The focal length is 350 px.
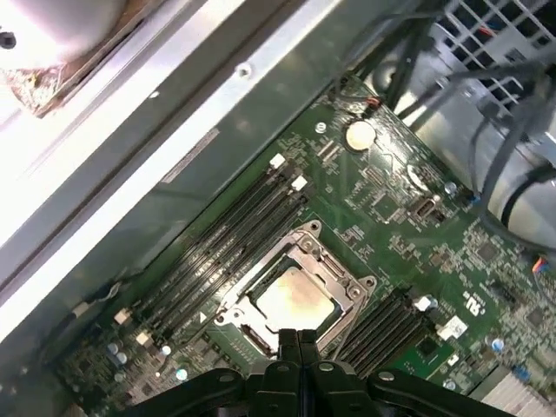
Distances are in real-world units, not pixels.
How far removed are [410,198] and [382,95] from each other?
80 millimetres

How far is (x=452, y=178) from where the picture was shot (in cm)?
24.2

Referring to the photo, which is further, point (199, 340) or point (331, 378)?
point (199, 340)

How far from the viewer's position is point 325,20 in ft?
0.328

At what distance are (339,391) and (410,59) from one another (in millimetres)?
236

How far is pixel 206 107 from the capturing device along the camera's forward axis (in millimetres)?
95

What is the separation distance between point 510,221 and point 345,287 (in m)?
0.135

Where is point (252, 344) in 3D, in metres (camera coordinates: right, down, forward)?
(-0.017, 0.093, 0.243)

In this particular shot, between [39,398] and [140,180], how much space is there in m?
0.182

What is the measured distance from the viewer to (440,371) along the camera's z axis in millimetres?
243

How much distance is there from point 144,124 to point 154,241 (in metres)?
0.125

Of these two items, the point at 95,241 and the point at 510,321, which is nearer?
the point at 95,241

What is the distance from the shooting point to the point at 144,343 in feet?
0.748

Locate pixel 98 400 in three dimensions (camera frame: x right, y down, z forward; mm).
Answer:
(-125, 133, 241)

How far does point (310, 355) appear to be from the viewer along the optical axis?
128 millimetres

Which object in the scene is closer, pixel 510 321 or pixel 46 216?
pixel 46 216

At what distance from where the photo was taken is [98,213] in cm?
9.6

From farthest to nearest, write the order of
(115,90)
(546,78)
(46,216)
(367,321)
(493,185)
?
(115,90) → (367,321) → (493,185) → (546,78) → (46,216)

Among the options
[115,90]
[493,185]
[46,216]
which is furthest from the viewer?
[115,90]

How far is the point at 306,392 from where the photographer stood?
0.111 m

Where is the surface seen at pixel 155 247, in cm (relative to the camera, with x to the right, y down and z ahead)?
(-7.7, 2.2, 22.1)

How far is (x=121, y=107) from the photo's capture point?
26.8 centimetres

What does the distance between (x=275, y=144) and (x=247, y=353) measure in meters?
0.149
